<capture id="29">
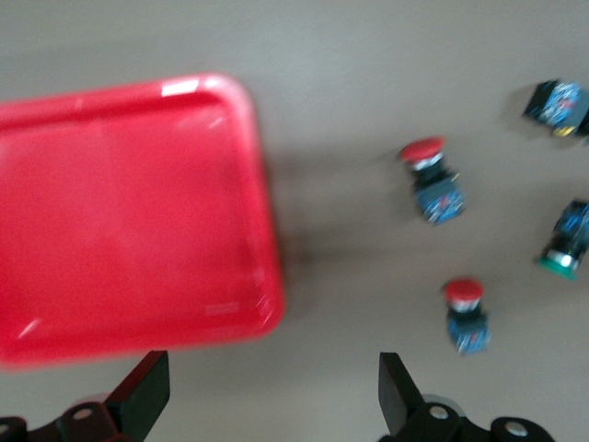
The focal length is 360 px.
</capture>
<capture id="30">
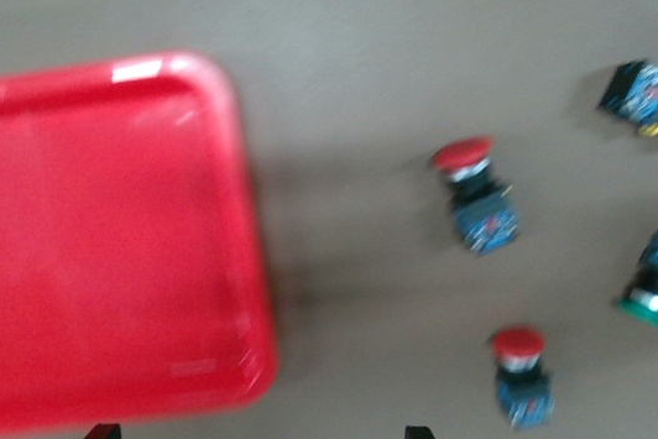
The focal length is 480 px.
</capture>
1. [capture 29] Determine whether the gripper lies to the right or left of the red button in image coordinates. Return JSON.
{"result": "left"}
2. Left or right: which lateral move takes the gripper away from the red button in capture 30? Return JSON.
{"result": "left"}
